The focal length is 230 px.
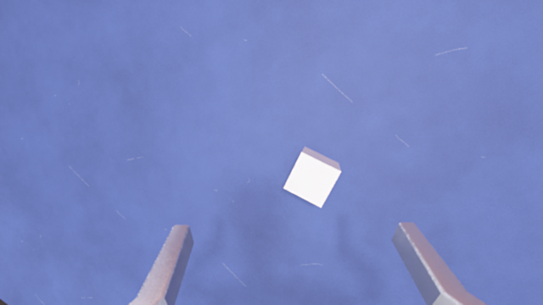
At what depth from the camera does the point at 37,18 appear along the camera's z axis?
7.77 inches

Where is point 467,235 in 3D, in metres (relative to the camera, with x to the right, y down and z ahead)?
(0.128, 0.054, 0.151)

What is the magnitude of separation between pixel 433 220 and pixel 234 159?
0.145 metres

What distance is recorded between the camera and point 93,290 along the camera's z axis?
0.237 meters

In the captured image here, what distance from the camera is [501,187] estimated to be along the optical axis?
14.3 centimetres

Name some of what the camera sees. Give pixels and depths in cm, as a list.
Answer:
- block [313, 176]: 14.1 cm

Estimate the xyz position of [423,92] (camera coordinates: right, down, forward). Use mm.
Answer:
(95, -37, 143)

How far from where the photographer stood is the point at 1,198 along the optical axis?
9.66 inches

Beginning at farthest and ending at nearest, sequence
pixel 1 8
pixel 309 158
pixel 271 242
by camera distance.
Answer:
1. pixel 1 8
2. pixel 271 242
3. pixel 309 158

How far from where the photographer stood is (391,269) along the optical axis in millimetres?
166

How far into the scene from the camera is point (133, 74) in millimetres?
186

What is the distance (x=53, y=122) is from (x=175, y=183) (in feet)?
0.437

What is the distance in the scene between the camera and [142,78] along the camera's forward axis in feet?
0.606

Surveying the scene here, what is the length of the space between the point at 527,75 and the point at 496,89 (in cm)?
1.5

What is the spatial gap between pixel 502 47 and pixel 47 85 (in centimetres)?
34.2

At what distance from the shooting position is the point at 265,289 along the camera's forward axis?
0.192m

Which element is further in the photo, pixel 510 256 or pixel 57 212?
pixel 57 212

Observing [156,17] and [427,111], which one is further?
[156,17]
